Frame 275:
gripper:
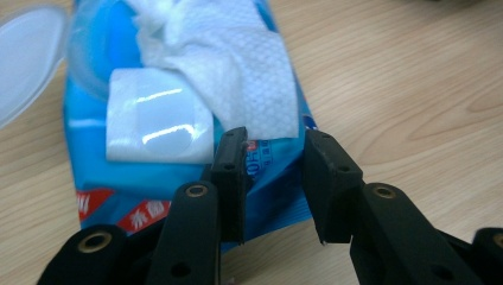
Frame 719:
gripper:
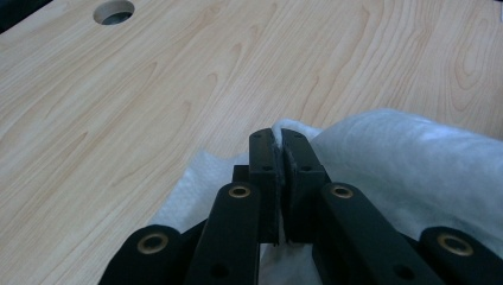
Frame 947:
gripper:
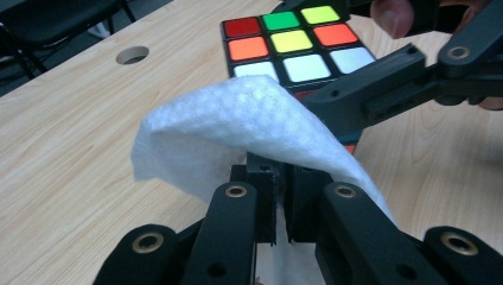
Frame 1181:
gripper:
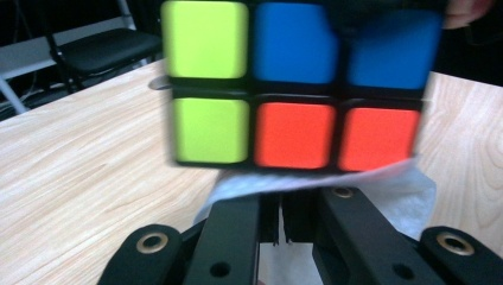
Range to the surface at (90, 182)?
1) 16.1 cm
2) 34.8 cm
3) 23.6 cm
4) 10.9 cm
3)
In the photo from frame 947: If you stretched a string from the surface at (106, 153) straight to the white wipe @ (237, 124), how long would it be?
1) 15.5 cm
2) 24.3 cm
2)
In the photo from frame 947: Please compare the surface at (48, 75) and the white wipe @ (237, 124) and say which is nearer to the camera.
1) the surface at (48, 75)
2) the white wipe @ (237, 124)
2)
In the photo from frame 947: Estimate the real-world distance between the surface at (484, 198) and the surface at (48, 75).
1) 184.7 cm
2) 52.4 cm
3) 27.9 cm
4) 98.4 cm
2)
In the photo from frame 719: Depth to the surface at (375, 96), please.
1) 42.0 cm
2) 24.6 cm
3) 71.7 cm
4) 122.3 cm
2)
